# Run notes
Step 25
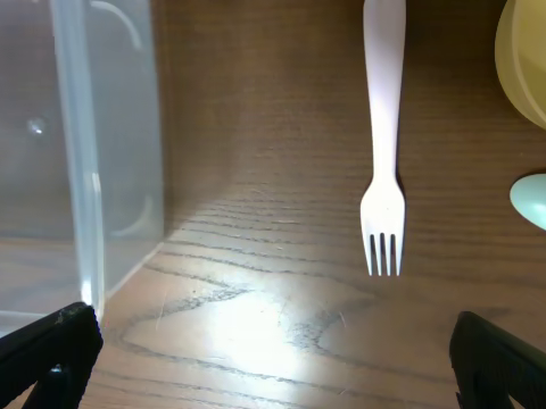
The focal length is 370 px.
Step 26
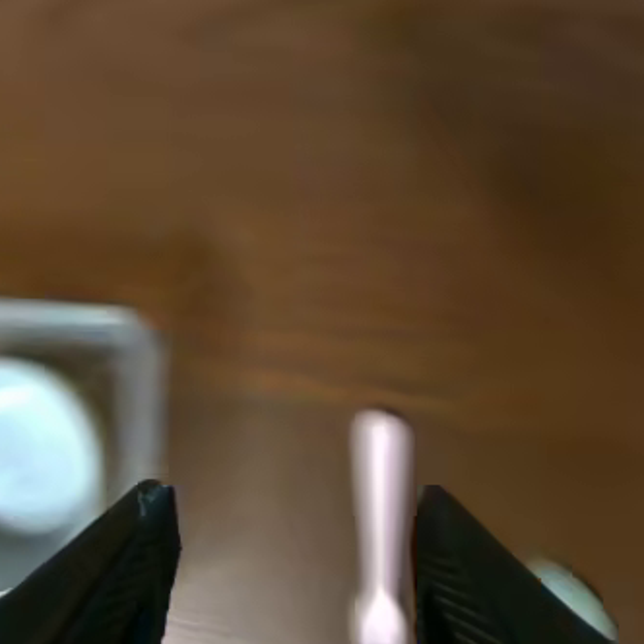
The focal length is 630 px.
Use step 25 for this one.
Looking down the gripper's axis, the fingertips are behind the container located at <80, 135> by 16.4 centimeters.
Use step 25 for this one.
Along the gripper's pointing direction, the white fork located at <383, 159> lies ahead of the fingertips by 13.1 centimeters.
